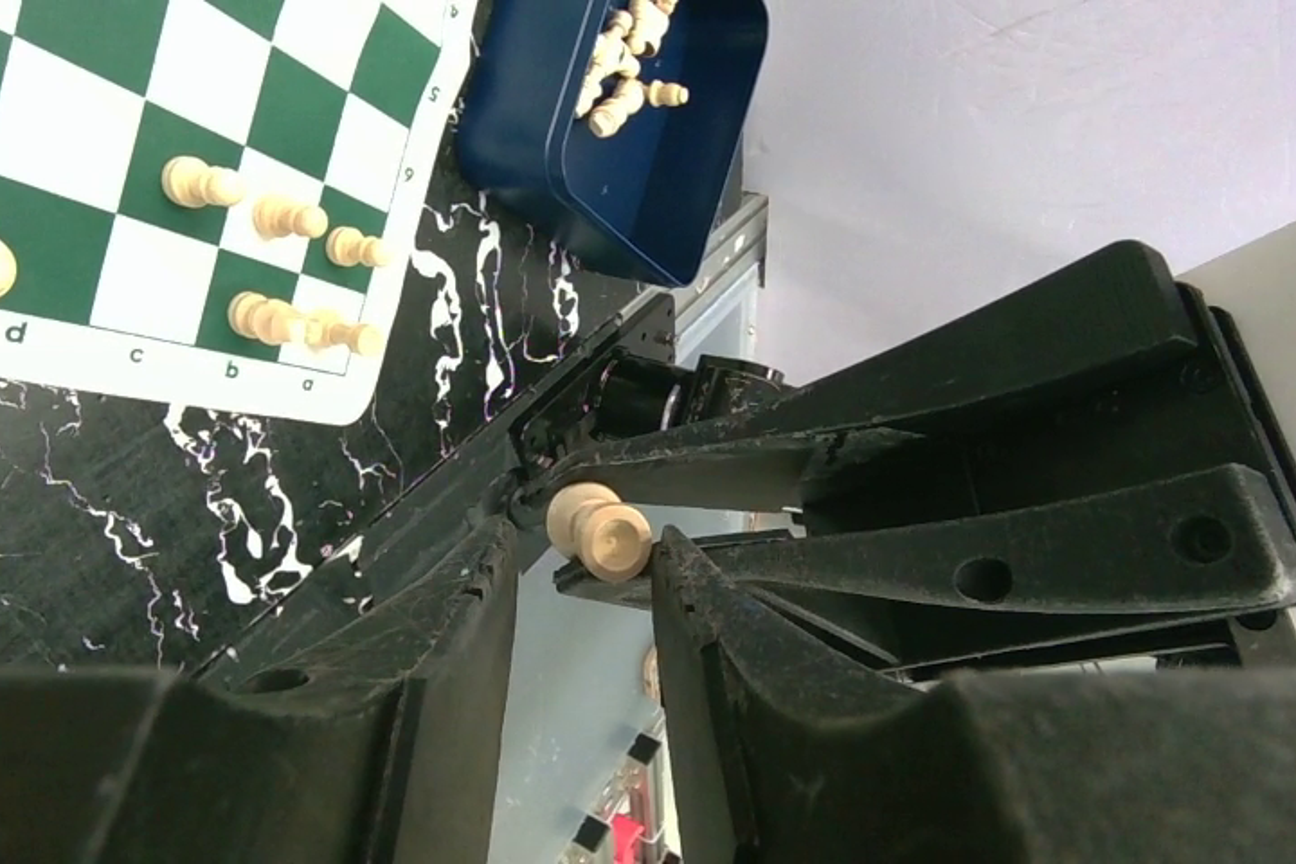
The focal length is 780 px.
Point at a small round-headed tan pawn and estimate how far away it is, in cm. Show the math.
Pixel: (598, 530)
Edge pixels: (579, 557), (620, 502)
Size in pixels = √((620 - 579)² + (557 - 502)²) = 69 px
Physical size ≈ 1.2 cm
Depth = focal length × physical size / size in pixels = 780 × 1.2 / 69 = 13.6 cm
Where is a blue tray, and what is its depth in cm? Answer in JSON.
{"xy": [620, 193], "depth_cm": 49.7}
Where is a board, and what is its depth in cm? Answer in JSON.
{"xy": [26, 103], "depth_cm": 21.5}
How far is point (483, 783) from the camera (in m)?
0.105
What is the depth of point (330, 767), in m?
0.048
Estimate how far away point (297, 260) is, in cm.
30.6
